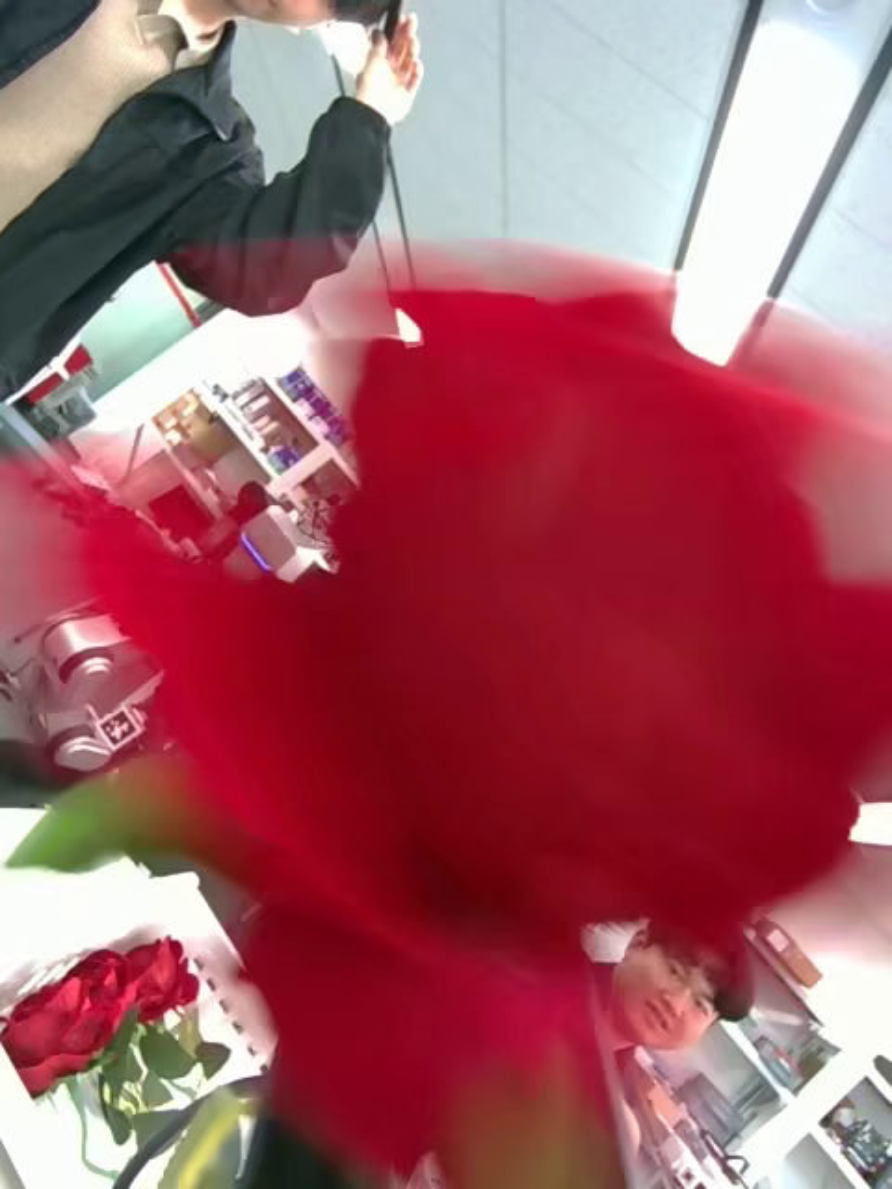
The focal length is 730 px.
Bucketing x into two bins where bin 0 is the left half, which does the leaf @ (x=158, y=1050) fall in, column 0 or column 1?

Column 0

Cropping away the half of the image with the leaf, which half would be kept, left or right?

Right

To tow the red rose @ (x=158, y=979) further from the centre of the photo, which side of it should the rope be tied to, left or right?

Left

